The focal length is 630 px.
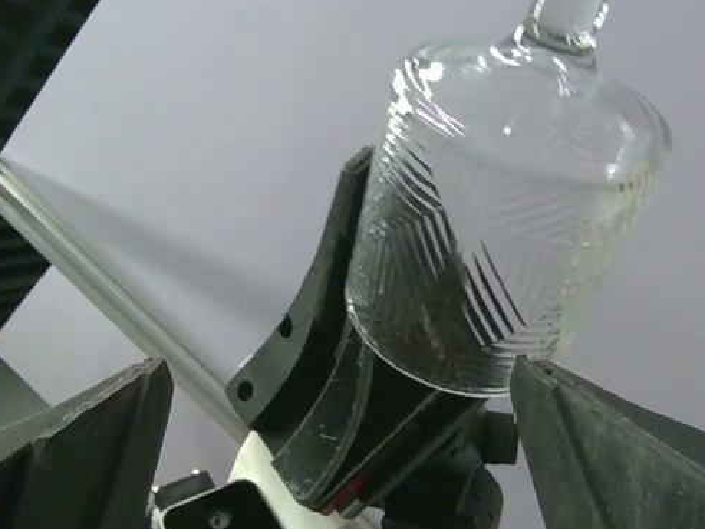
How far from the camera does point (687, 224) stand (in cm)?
55.9

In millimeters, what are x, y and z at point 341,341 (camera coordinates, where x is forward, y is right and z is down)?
(215, -4, 26)

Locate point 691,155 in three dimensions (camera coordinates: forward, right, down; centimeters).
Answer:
(54.9, 30.1, -9.6)

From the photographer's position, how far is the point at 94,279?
0.639 metres

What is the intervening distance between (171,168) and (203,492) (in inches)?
17.33

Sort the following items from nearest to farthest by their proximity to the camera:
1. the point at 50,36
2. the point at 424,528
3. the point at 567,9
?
the point at 567,9, the point at 424,528, the point at 50,36

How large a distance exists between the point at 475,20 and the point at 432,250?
0.452 m

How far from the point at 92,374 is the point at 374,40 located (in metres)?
0.574

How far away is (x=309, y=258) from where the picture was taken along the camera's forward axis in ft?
1.992

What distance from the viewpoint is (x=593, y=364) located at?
23.51 inches

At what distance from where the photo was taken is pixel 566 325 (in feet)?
0.505

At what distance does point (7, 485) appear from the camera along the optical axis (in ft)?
0.252

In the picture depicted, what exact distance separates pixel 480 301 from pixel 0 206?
64.4 centimetres

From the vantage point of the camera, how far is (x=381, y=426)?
8.42 inches

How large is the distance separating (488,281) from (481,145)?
3.2 cm

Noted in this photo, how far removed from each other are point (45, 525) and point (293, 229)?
0.523 m

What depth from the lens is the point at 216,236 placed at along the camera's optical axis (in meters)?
0.625

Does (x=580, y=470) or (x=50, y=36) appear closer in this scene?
(x=580, y=470)

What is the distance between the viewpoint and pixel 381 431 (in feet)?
0.705

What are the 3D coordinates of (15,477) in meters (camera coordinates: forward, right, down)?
(0.078, -0.043, 0.027)

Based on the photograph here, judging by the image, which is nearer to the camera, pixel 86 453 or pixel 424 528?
pixel 86 453

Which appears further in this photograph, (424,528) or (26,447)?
(424,528)

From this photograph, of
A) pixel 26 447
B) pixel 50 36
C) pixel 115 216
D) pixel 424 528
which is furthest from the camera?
pixel 50 36
